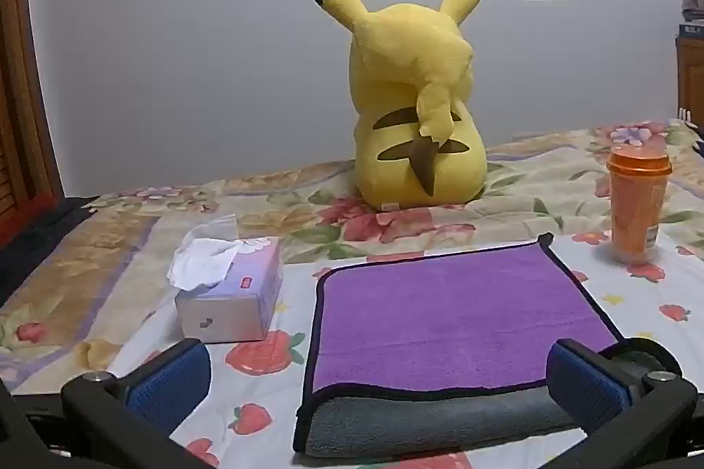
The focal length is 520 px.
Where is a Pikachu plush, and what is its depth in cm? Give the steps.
Position in the image: (418, 144)
Opposite edges: (400, 4), (414, 205)
Size in the image = sqrt((414 - 400)^2 + (205 - 4)^2) = 201 px
Actual size: about 35.0 cm
Depth = focal length * actual size / size in the image = 520 * 35.0 / 201 = 90.5 cm
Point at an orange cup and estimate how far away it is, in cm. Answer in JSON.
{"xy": [641, 169], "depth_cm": 54.7}
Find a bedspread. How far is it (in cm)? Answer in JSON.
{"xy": [90, 295], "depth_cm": 62.9}
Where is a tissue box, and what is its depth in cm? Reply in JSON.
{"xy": [235, 312], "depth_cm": 50.2}
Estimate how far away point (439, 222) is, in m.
0.820
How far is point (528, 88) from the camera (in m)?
1.880
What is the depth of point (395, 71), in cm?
81.9
